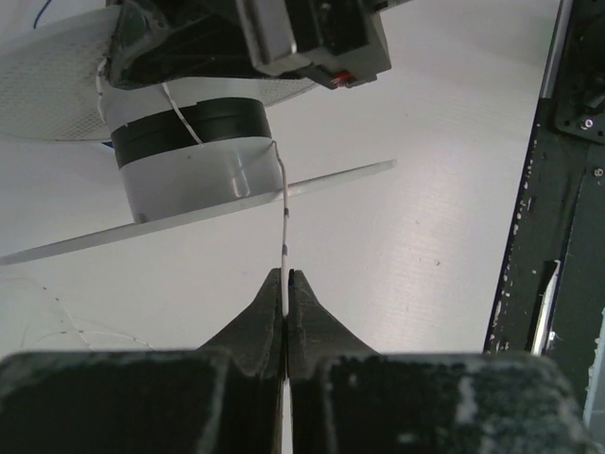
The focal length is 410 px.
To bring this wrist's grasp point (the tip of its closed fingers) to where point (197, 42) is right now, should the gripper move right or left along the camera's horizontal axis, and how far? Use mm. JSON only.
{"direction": "left", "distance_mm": 27}

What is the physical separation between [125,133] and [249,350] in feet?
0.460

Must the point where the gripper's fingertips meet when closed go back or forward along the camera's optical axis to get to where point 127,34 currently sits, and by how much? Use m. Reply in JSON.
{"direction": "back", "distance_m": 0.029}

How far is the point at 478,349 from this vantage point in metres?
0.423

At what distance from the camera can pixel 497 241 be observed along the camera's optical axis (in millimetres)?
430

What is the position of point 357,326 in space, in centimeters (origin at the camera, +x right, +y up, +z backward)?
(5.5, -9.9, -40.6)

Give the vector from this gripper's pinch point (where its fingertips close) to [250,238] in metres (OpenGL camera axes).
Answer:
(-0.045, 0.007, -0.244)

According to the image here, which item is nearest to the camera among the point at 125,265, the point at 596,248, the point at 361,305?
the point at 125,265

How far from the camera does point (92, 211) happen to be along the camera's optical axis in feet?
1.222

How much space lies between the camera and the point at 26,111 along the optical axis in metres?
0.172

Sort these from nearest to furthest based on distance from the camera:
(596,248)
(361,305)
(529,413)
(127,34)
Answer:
(529,413), (127,34), (361,305), (596,248)

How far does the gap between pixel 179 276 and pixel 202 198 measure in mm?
225

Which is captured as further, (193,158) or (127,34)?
(193,158)

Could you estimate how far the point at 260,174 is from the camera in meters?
0.187

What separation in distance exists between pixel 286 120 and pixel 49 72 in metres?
0.274

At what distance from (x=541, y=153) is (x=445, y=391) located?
0.483 meters

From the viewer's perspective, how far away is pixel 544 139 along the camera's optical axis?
440 mm

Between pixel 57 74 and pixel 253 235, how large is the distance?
260 millimetres

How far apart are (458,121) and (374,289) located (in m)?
0.196

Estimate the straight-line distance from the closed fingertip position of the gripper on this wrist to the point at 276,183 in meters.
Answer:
0.059

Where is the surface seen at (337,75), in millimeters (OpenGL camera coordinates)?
(10, 44, -117)

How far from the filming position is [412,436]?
3.0 cm

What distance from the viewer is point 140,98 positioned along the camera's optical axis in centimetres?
17.1

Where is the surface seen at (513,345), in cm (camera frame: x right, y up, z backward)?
(22.0, -12.4, -42.7)

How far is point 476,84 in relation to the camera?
43.3 centimetres

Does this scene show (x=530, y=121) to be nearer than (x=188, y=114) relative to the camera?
No

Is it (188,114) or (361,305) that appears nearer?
(188,114)
